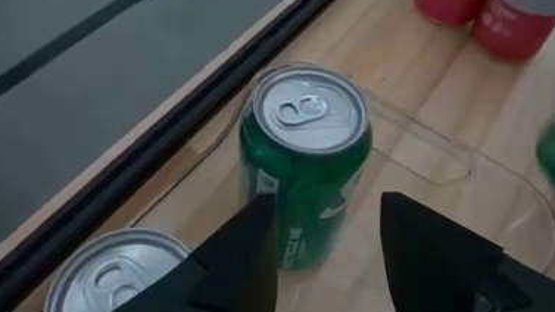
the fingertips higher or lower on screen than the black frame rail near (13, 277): Higher.
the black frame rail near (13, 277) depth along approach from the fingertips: 13.2 cm.
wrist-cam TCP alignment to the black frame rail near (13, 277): 16.5 cm left / 11.7 cm down.
